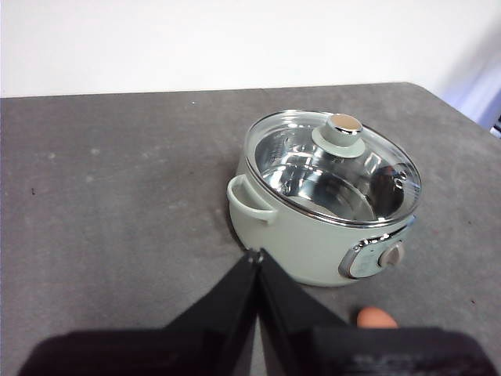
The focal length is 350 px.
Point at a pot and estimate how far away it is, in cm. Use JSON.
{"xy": [324, 192], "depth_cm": 57.1}
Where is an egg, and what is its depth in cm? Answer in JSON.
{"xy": [371, 316], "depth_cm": 42.1}
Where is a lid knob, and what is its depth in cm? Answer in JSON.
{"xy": [338, 136], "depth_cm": 42.5}
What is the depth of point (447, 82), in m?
1.233
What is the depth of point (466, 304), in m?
0.505
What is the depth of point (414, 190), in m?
0.456
